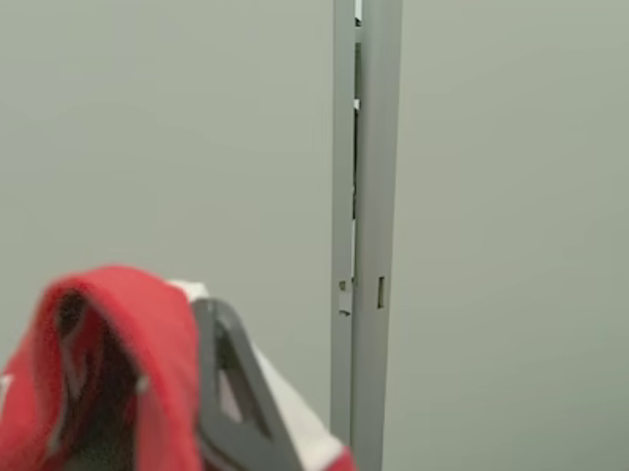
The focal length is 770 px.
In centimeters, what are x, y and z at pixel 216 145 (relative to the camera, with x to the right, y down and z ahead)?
(-8.6, -8.0, 69.5)

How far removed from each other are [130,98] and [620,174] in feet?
2.25

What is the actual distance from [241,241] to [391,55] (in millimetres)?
241

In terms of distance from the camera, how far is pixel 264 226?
0.74 meters

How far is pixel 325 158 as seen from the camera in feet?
2.54

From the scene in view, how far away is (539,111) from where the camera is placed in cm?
95.9

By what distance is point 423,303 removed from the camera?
2.922 feet

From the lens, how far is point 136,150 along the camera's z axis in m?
0.65

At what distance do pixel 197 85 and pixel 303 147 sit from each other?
0.428 ft

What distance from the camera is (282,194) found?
0.75 meters

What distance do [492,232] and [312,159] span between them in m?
0.28

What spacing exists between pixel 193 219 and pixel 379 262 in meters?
0.24

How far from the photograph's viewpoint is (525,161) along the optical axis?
95.6 centimetres

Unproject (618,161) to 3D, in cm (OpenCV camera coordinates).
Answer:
(37.5, -8.8, 106.2)

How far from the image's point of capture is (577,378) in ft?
3.54

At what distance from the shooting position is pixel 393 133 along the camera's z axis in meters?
0.83

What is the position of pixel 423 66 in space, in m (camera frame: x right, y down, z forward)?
(0.107, -0.169, 0.840)
